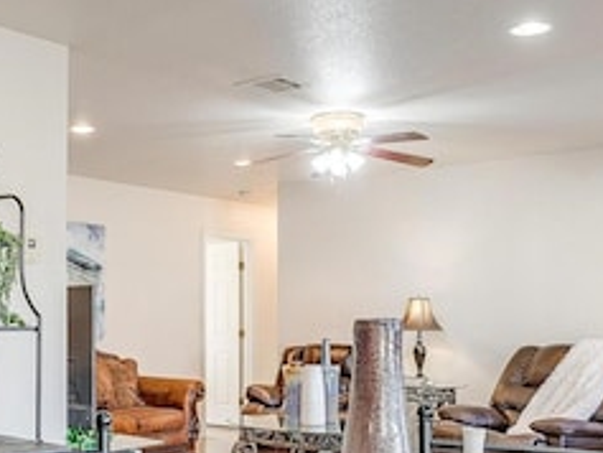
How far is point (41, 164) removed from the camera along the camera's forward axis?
3.57m

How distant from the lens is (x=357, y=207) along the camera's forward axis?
7519 millimetres

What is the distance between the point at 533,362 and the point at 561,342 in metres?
0.34

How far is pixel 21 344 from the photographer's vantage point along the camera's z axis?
3413 millimetres

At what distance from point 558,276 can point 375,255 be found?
4.70 feet

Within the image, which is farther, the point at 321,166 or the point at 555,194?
the point at 555,194

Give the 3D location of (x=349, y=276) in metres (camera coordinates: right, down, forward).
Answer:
(0.38, 0.44, 7.49)

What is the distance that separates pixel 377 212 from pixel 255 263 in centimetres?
226

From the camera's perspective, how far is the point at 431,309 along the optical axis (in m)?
7.05

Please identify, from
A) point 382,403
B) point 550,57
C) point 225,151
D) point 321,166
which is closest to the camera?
point 382,403

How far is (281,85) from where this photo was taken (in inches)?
182

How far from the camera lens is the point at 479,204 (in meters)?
7.01

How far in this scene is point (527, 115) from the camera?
5.53 metres

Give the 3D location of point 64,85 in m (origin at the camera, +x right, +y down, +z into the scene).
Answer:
(-1.04, -0.62, 3.75)

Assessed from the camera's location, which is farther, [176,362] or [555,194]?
[176,362]

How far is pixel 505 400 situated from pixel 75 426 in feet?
11.0

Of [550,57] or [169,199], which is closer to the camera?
[550,57]

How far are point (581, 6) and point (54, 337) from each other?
2.46m

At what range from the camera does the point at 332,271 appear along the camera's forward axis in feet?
24.9

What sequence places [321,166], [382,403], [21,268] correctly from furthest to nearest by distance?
1. [321,166]
2. [21,268]
3. [382,403]

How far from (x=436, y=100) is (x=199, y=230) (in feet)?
12.5

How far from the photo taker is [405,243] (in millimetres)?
7288

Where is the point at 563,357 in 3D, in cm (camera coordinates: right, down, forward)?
(176, 93, 627)
